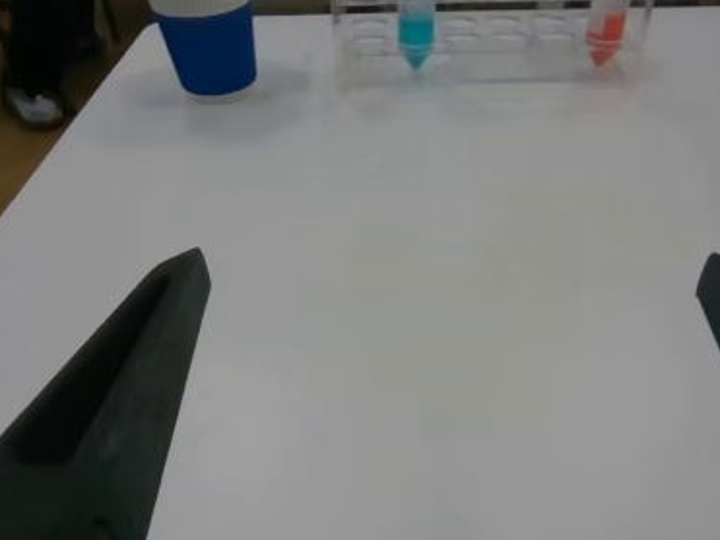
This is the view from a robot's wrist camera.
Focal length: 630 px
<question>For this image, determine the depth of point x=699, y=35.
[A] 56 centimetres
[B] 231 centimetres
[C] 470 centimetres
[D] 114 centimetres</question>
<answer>[A] 56 centimetres</answer>
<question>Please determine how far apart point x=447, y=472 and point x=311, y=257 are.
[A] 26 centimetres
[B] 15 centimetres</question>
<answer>[B] 15 centimetres</answer>
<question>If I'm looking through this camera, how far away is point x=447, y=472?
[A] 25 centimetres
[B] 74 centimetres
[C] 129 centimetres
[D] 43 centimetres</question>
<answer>[A] 25 centimetres</answer>
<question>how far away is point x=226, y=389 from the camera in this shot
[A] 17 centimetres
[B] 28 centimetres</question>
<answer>[B] 28 centimetres</answer>
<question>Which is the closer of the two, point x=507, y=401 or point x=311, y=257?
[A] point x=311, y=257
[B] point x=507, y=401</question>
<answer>[B] point x=507, y=401</answer>
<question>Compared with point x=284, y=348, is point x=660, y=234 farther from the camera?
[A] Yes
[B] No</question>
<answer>[A] Yes</answer>
